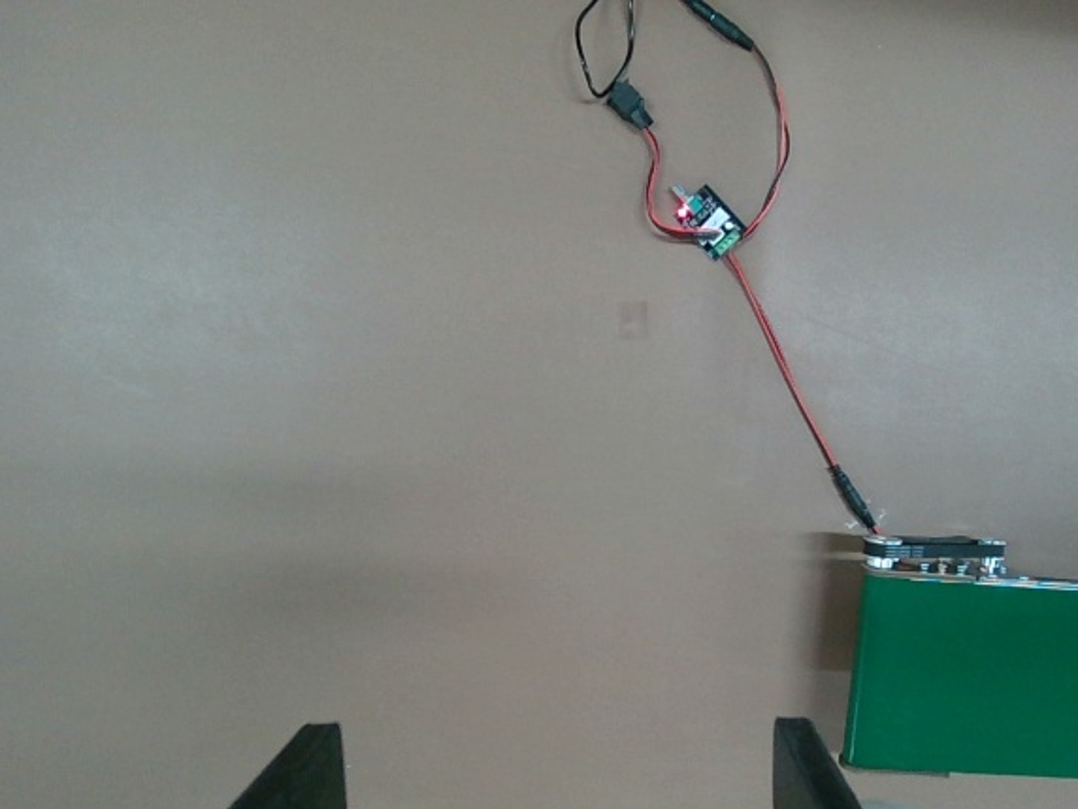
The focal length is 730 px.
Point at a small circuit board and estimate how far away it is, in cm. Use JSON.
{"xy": [702, 212], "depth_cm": 56.3}
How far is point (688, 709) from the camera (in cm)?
61.7
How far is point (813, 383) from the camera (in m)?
0.589
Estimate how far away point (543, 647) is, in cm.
60.7
